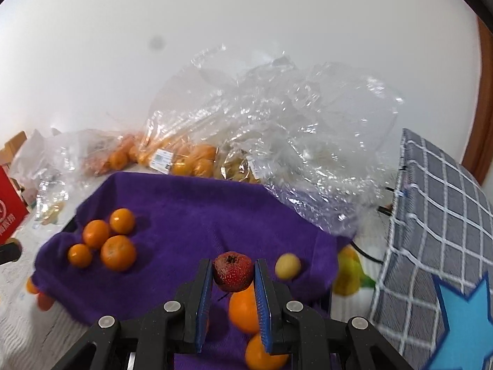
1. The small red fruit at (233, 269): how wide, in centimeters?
Roughly 2.1 centimeters.
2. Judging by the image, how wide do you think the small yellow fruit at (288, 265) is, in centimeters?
Roughly 2.4 centimeters.
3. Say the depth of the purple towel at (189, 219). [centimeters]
Roughly 27.3 centimeters.
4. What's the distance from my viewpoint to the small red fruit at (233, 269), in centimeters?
Roughly 11.0 centimeters.
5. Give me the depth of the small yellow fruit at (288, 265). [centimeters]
Roughly 19.0 centimeters.
